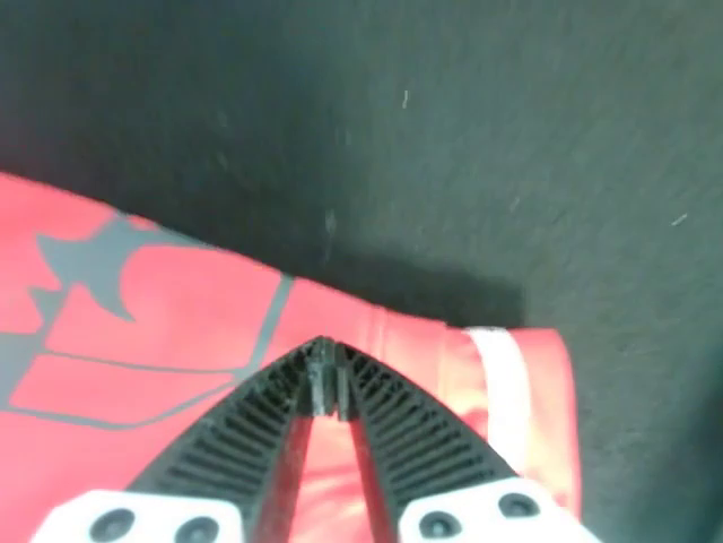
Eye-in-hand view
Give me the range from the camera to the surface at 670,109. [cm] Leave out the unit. 16.8
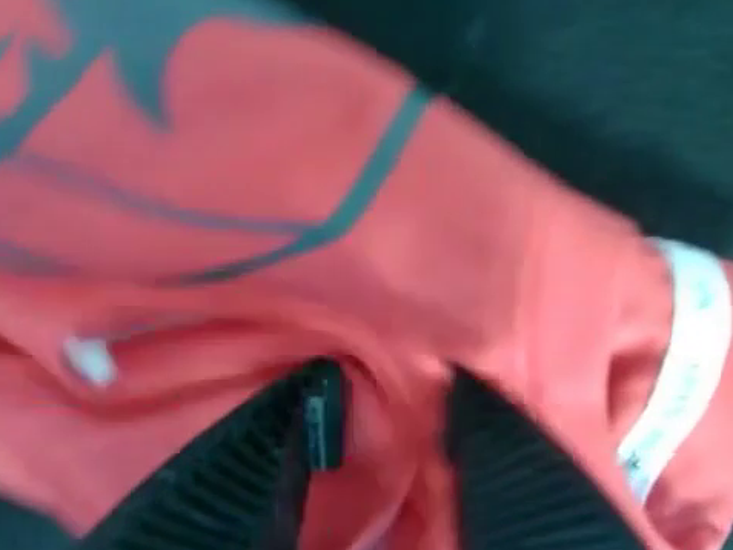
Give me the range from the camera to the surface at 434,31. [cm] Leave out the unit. 13.5
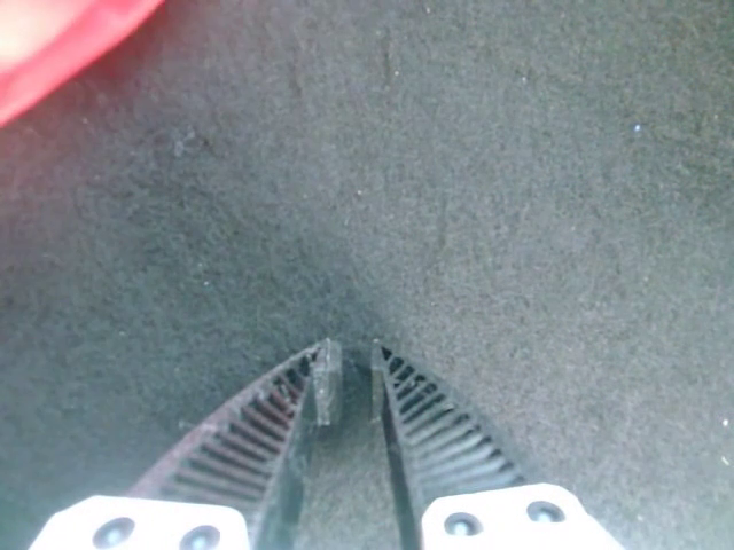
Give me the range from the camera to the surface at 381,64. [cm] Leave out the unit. 13.6
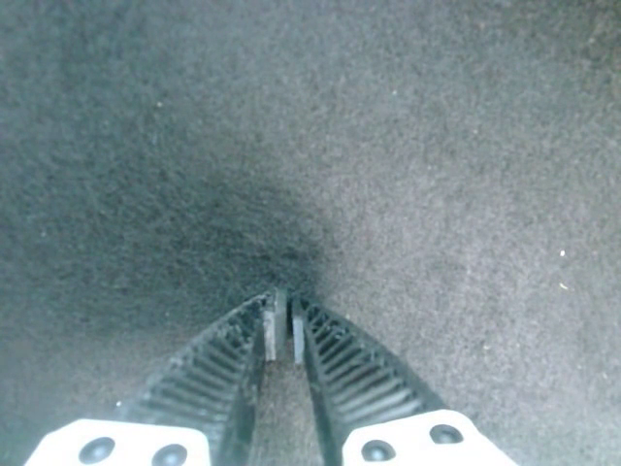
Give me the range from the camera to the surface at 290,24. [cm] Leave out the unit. 12.7
